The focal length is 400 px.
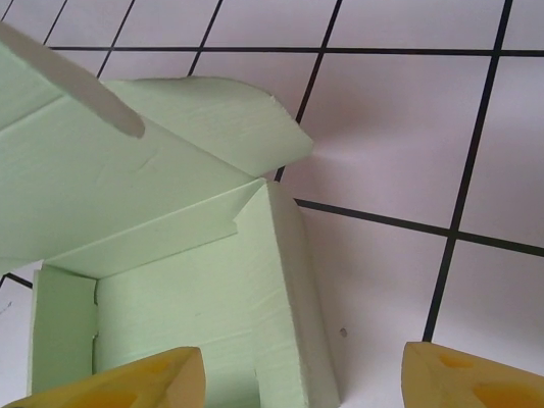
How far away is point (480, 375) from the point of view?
0.069m

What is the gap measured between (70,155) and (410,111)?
0.546 ft

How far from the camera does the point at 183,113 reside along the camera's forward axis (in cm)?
13.1

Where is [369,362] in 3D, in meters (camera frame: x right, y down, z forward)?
(0.045, 0.073, 0.180)

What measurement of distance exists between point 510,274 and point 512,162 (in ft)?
0.175

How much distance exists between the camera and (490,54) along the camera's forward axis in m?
0.206

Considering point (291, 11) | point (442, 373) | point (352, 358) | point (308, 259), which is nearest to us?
point (442, 373)

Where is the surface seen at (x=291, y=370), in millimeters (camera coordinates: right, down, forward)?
(8, 66, 156)

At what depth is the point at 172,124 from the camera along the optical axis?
0.133 meters

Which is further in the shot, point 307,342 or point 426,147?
point 426,147

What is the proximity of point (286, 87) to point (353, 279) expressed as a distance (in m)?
0.130

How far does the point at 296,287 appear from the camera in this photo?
178 millimetres

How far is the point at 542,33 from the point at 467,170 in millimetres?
82

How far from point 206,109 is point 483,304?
140mm

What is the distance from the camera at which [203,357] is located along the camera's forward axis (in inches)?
8.50

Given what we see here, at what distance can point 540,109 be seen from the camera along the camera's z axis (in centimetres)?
18.6

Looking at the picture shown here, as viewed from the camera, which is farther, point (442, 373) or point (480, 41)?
point (480, 41)

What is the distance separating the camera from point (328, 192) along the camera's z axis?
21.9 cm

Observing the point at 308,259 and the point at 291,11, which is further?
the point at 291,11

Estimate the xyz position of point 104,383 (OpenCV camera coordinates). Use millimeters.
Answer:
(-30, 32, 73)

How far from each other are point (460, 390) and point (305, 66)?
0.737ft

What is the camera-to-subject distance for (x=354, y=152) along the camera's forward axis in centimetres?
22.1

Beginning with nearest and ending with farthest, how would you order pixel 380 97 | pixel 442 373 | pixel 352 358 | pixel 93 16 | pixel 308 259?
pixel 442 373
pixel 352 358
pixel 308 259
pixel 380 97
pixel 93 16
